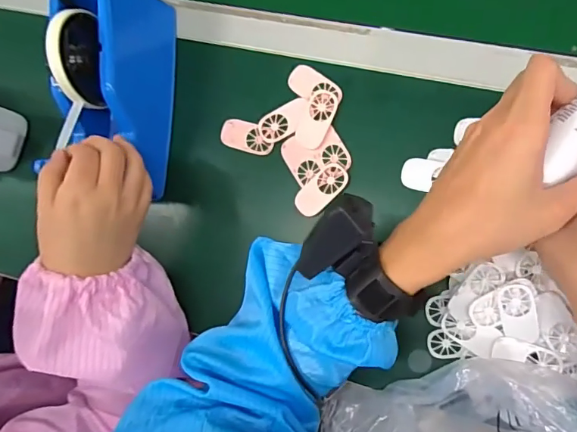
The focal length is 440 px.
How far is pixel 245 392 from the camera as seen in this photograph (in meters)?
0.338

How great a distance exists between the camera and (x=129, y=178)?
1.343ft

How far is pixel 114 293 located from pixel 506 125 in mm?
331

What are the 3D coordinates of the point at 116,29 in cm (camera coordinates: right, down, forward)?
(-14.7, -16.4, 44.0)

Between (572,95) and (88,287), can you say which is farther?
(88,287)

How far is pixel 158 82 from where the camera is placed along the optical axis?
48.5 centimetres

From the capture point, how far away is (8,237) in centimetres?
59.8

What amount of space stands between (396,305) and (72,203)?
26.2cm

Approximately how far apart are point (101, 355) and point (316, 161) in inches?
9.87

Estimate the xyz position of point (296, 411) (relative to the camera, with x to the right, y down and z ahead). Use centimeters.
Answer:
(0.8, 15.9, 35.2)

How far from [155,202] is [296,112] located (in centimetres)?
17.4

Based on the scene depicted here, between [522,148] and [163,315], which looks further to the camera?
[163,315]

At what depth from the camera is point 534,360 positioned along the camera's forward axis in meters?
0.338

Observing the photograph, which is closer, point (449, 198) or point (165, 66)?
point (449, 198)

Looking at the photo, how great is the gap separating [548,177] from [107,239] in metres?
0.343

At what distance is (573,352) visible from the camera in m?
0.330

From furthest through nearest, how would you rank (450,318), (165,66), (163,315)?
(165,66)
(163,315)
(450,318)

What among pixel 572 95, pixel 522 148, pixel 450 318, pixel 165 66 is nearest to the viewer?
pixel 522 148

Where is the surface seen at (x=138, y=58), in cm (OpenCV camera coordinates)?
(-13.7, -14.7, 46.3)

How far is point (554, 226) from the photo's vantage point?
25.5cm

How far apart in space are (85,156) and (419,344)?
0.327 meters

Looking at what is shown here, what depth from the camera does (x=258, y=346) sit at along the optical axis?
1.130 feet

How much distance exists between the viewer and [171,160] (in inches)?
19.69
